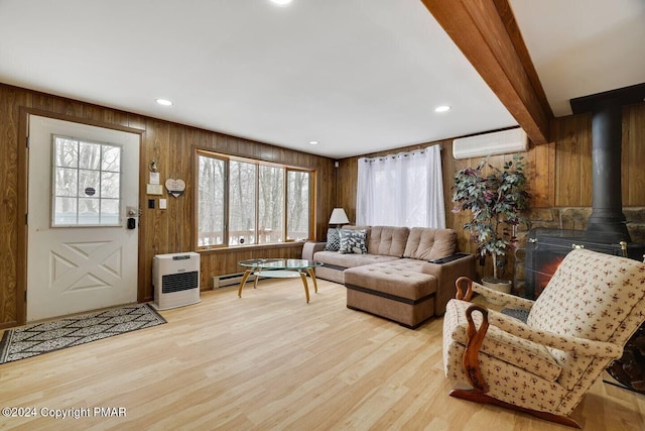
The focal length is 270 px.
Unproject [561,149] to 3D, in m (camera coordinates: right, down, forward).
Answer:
(2.82, -0.77, 3.17)

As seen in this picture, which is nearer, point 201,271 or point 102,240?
point 102,240

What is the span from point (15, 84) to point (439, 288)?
462cm

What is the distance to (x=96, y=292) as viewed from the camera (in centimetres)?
298

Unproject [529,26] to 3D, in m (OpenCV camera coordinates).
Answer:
(1.27, -1.15, 1.65)

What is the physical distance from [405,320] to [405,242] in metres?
1.83

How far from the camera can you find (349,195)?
5.51m

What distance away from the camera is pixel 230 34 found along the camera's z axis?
1.76m

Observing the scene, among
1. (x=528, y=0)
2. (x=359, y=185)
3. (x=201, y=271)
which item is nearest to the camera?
(x=528, y=0)

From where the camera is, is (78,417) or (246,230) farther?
(246,230)

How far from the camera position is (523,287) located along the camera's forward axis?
340 centimetres

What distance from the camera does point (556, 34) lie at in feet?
5.62

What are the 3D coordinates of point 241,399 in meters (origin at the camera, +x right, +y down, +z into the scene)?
(-0.49, 1.11, 1.63)

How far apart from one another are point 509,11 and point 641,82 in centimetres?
184

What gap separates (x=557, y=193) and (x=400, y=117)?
209 cm

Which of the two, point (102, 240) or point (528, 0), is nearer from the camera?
point (528, 0)

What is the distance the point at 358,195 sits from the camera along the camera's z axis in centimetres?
520

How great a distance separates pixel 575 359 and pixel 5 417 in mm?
3072

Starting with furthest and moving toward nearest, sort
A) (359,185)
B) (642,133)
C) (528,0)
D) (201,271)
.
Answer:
(359,185), (201,271), (642,133), (528,0)

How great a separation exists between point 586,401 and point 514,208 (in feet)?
6.99

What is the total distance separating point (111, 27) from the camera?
5.60 ft

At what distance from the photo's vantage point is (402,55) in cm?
194

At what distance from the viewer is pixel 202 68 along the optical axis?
7.15 ft
